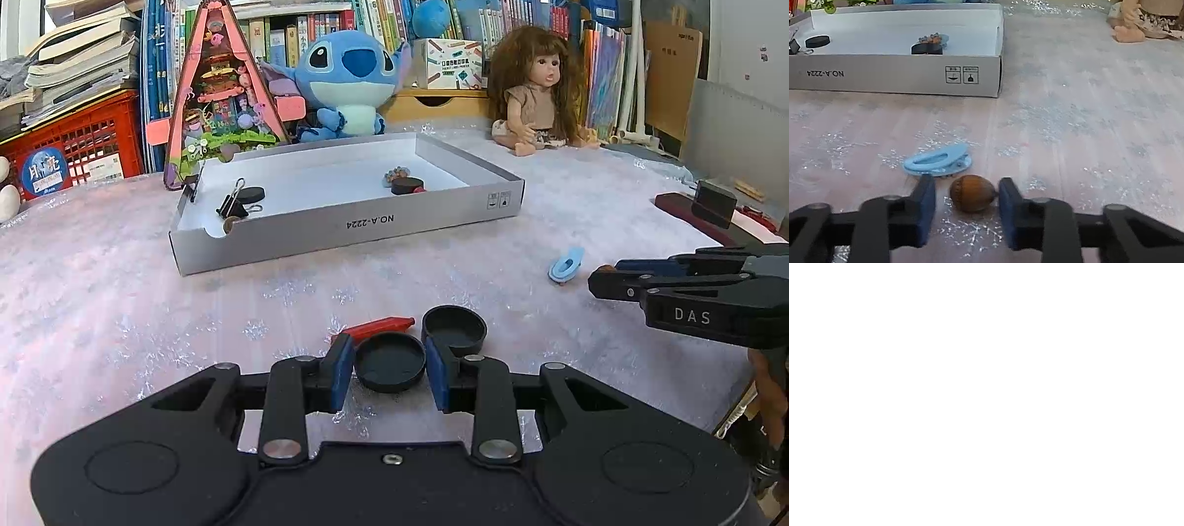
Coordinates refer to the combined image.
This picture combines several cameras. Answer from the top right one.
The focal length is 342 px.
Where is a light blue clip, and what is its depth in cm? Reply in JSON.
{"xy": [937, 159], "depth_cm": 19.5}
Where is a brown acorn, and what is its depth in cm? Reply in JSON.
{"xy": [972, 193], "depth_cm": 16.4}
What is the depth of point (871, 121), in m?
0.25
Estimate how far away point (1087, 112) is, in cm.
25.6
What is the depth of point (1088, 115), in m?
0.25
